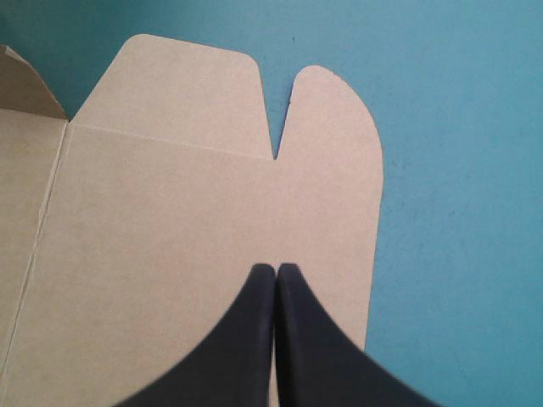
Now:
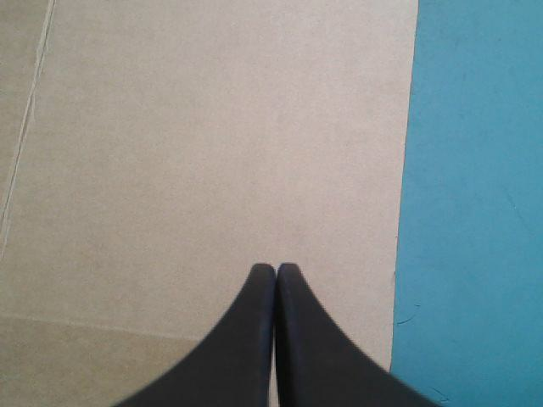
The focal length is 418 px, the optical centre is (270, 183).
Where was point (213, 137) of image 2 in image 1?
[199, 300]
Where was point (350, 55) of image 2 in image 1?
[324, 223]
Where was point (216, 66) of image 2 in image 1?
[204, 232]
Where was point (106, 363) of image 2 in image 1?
out of view
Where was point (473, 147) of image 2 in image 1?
[427, 312]
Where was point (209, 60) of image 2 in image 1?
[198, 226]
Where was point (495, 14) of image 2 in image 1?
[449, 189]
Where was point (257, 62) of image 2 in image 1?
[241, 228]
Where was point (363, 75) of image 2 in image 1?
[334, 242]
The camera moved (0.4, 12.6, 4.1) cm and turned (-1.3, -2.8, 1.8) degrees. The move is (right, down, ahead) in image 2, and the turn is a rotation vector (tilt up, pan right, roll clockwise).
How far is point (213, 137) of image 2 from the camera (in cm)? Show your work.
Same point in image 1: (199, 300)
Lens distortion: small
Without the rotation = (199, 300) rotated by (1.3, 2.8, -1.8) degrees = (224, 291)
Parallax in y = 291 - 137 = 154 px
Pixels from centre = 291 - 183 = 108 px
Depth = (focal length * move down - pixels from centre * move ahead) / parallax = (418 * 12.6 - 108 * 4.1) / 154 = (5266.8 - 442.8) / 154 = 4824 / 154 = 31.3 cm
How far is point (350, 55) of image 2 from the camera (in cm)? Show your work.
Same point in image 1: (324, 223)
Lens distortion: small
Without the rotation = (324, 223) rotated by (1.3, 2.8, -1.8) degrees = (346, 212)
Parallax in y = 212 - 55 = 157 px
Pixels from centre = 212 - 183 = 29 px
Depth = (focal length * move down - pixels from centre * move ahead) / parallax = (418 * 12.6 - 29 * 4.1) / 157 = (5266.8 - 118.9) / 157 = 5147.9 / 157 = 32.8 cm
